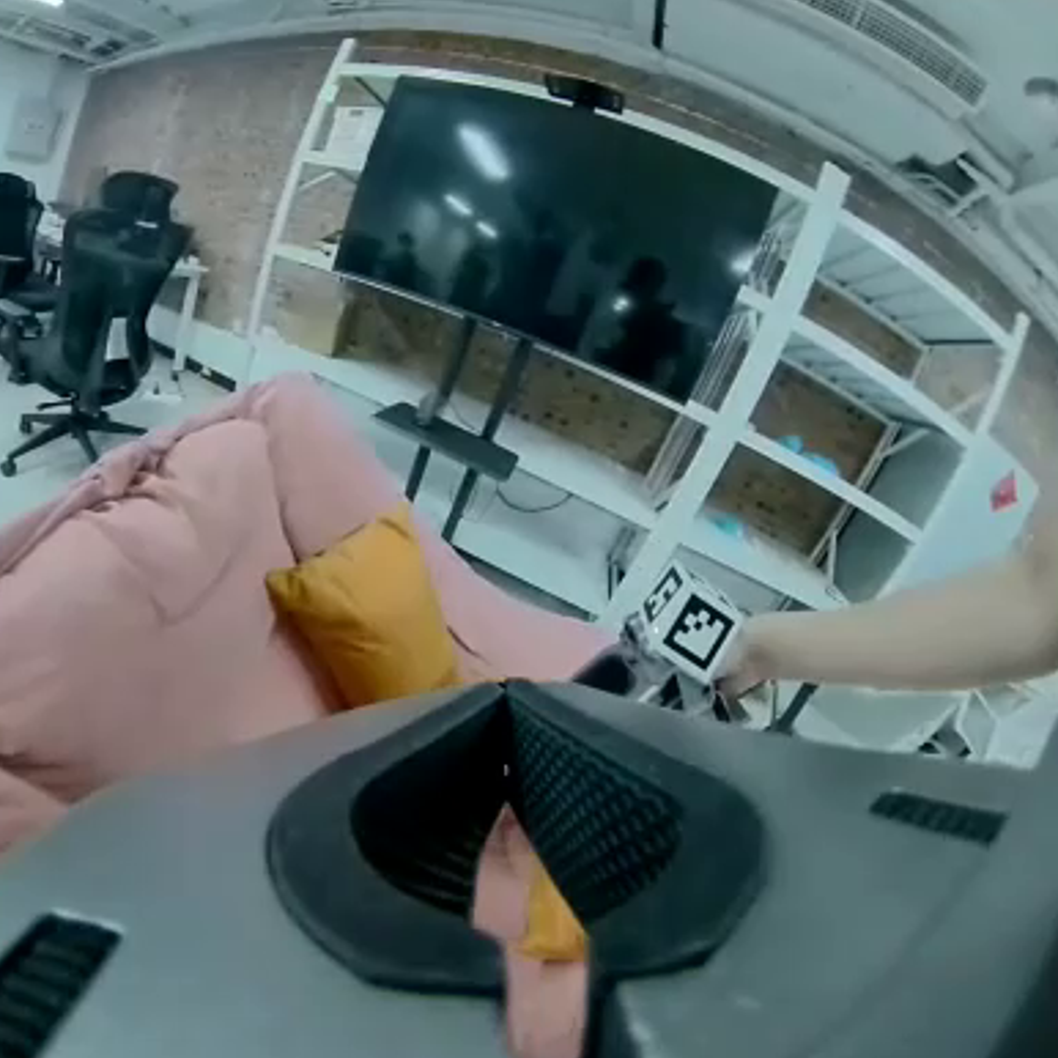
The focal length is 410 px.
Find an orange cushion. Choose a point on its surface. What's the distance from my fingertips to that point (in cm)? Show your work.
Where the fingertips would meet: at (527, 676), depth ≈ 11.0 cm
Orange cushion: at (363, 607), depth ≈ 40.5 cm
Forward = object depth − fingertip depth = 40.5 − 11.0 = 29.5 cm
Right of the fingertips ≈ -14.8 cm
Down from the fingertips ≈ 7.1 cm
Distance = √(forward² + right² + down²) = √(29.5² + (-14.8)² + 7.1²) = 33.8 cm
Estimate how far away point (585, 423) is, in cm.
207.1
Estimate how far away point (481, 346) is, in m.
2.082
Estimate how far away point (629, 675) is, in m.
0.361
